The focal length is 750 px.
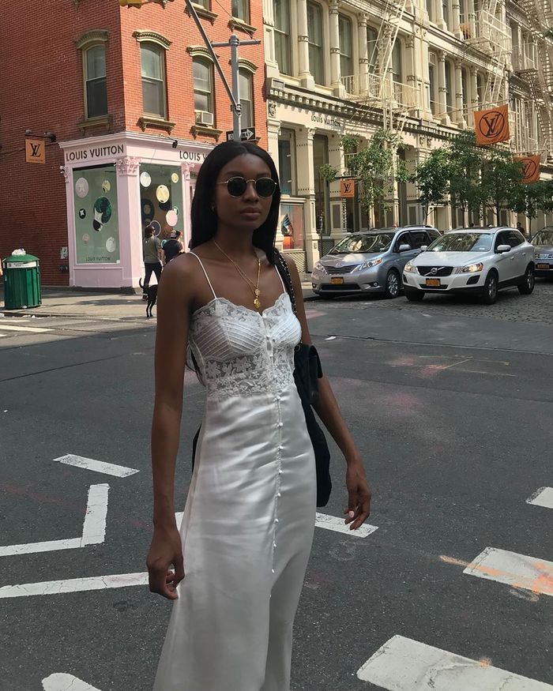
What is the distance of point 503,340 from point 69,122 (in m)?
16.0

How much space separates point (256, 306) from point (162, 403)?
1.33 ft

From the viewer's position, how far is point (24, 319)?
53.2ft

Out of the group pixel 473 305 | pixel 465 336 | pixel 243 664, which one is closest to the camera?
pixel 243 664

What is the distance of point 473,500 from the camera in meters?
4.89

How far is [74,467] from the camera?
5707mm

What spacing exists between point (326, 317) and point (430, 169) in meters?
15.7

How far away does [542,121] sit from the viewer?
4453 centimetres

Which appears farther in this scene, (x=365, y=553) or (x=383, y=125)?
(x=383, y=125)

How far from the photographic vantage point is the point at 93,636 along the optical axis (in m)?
3.26

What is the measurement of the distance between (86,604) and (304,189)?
25.3 m

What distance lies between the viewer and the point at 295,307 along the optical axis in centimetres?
249

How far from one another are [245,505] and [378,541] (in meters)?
2.41

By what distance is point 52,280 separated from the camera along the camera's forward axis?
23891 mm

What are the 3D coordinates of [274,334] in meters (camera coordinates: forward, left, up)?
(2.22, 0.01, 0.03)

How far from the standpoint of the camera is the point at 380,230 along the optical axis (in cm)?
2009

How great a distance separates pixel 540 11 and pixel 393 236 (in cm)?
2852

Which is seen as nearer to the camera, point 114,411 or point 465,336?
point 114,411

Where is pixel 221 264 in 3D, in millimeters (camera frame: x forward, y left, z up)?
(2230, 164, 241)

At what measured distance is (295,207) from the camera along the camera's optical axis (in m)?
27.5

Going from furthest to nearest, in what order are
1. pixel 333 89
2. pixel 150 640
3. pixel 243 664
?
pixel 333 89 → pixel 150 640 → pixel 243 664

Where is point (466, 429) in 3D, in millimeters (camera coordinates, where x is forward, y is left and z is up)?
(6605, -1680, -747)
